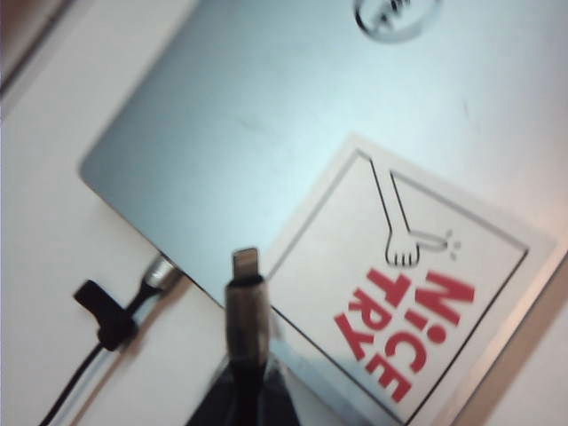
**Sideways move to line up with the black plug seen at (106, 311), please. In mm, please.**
About 92 mm to the left.

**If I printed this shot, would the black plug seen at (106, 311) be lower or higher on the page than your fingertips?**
In the shot, the black plug seen at (106, 311) appears higher than the fingertips.

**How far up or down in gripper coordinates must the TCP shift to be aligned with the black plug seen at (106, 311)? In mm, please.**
Go 72 mm down.

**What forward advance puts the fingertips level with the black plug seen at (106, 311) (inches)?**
3.9 in along the approach axis.

